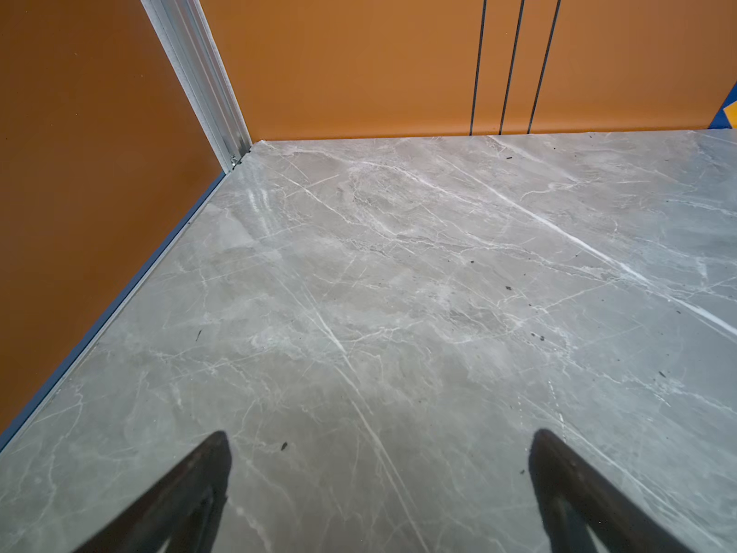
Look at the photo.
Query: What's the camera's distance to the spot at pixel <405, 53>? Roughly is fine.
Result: About 37cm.
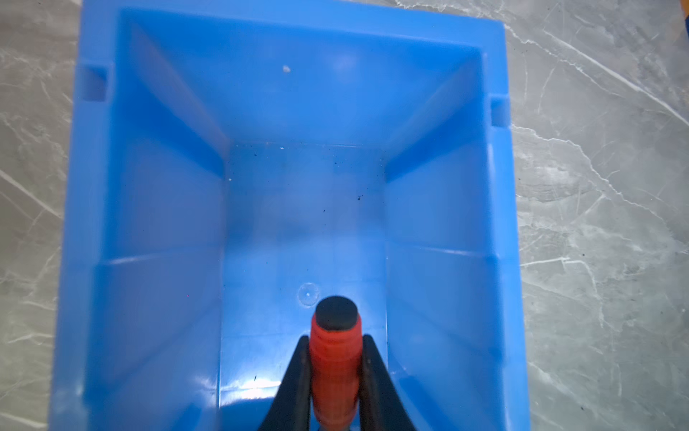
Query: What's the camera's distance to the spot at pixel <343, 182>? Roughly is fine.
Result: About 20cm.
